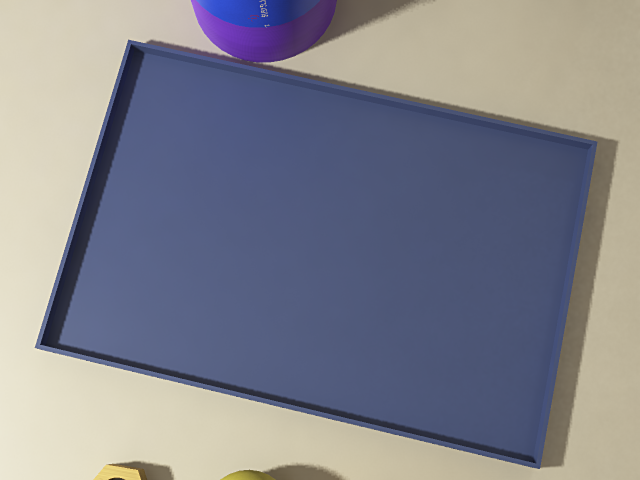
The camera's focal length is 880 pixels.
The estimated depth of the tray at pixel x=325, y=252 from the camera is 42.9 centimetres.
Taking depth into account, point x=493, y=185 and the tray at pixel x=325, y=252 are 9.0 centimetres apart.
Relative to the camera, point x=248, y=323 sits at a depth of 42.2 centimetres.
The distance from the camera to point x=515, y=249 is 42.9 centimetres.
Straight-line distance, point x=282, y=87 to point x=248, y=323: 12.2 centimetres.
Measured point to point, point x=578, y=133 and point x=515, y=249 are 7.0 centimetres apart.
